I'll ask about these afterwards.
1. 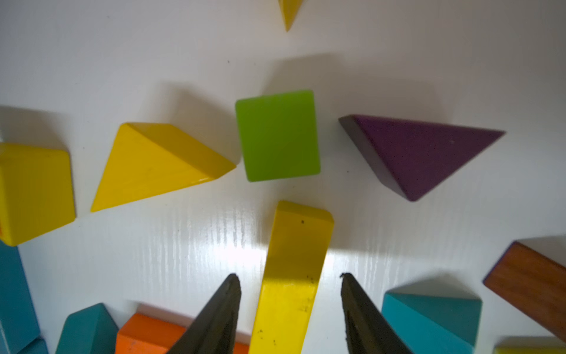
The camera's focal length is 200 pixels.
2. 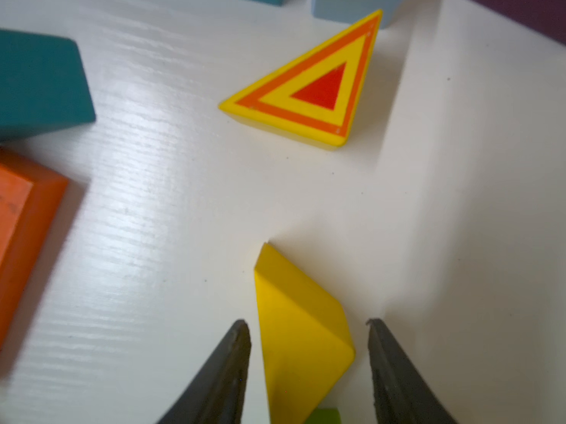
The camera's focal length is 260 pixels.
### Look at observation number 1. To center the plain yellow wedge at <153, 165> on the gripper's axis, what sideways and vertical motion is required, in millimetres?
left by 58; up by 53

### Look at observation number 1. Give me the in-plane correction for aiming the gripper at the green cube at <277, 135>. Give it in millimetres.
left by 5; up by 65

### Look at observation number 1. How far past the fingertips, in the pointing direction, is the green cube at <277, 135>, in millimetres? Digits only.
16

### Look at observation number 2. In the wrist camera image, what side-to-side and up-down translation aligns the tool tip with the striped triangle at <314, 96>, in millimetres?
right by 2; up by 77

